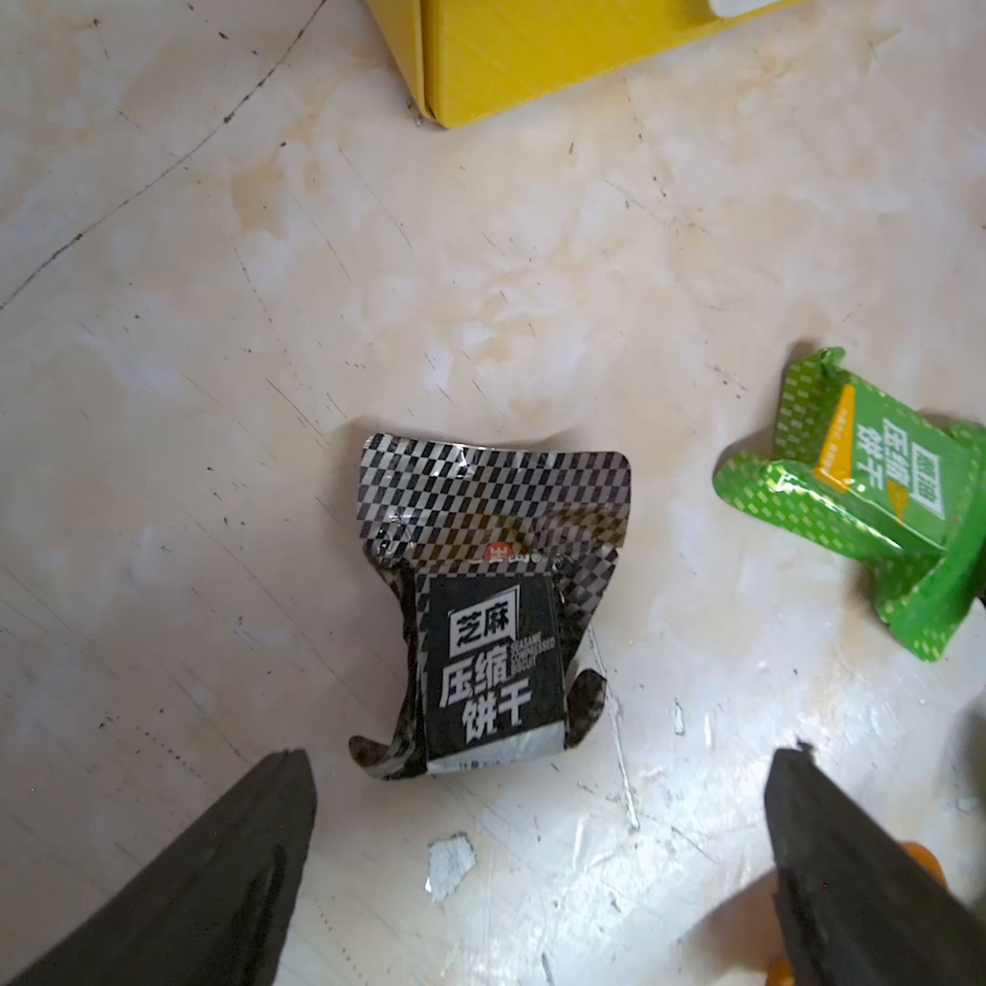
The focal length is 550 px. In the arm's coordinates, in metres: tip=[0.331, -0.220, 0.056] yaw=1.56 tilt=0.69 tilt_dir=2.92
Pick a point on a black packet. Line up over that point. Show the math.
Black packet: at (483, 614)
Where the gripper would land: (509, 748)
Gap right in the image ≈ -0.006 m
Gap up in the image ≈ 0.025 m
Image right, in the arm's axes = (cos(yaw), sin(yaw)) = (cos(1.56), sin(1.56)) = (0.011, 1.000)
Image up, in the arm's axes = (-sin(yaw), cos(yaw)) = (-1.000, 0.011)
Move = gap right × image right + gap up × image up = -0.006 × (0.011, 1.000) + 0.025 × (-1.000, 0.011) = (-0.025, -0.006) m
Target = tip + move = (0.331, -0.220) + (-0.025, -0.006) = (0.306, -0.226) m
Length of the move = √((-0.025)² + (-0.006)²) = 0.026 m
Lined up before moving (within 0.02 m)? 0.026 ≥ 0.02, so no
